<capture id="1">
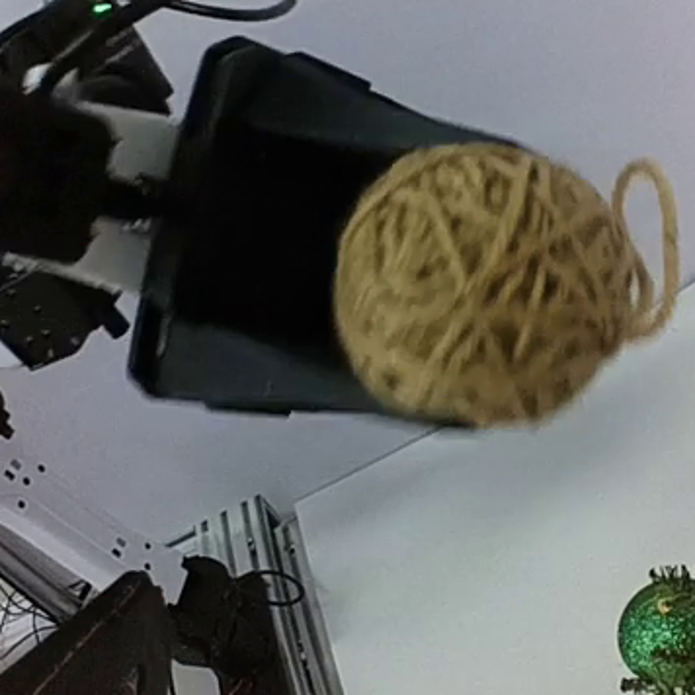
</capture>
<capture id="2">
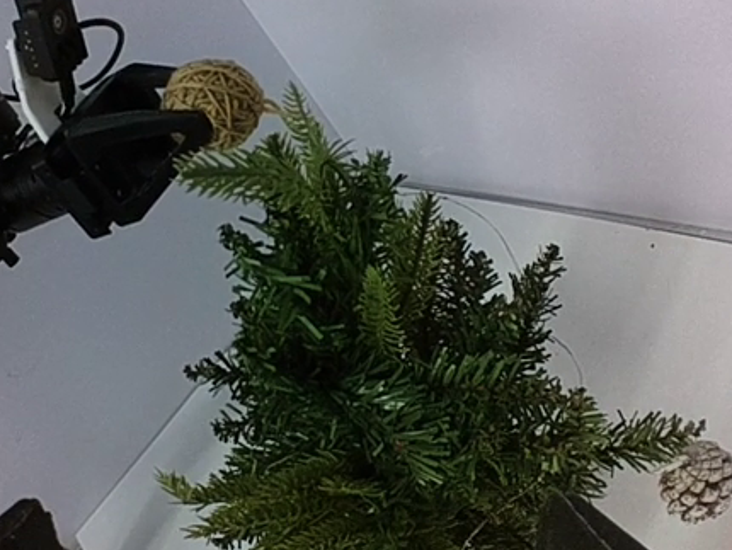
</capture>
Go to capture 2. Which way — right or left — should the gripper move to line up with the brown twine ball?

Left.

